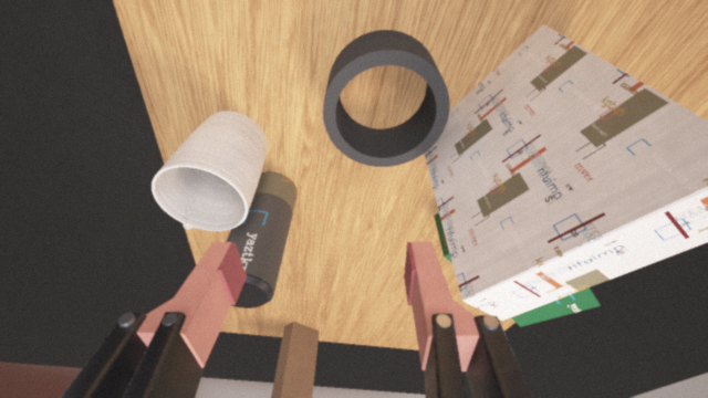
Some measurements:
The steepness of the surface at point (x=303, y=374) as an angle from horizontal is 90°.
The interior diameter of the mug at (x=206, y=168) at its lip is 6.8 cm.
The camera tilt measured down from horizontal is 47°.
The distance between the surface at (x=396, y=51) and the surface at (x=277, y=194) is 17.6 cm.
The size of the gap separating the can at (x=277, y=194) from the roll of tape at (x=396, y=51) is 8.9 cm.
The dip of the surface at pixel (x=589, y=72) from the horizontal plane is 90°.
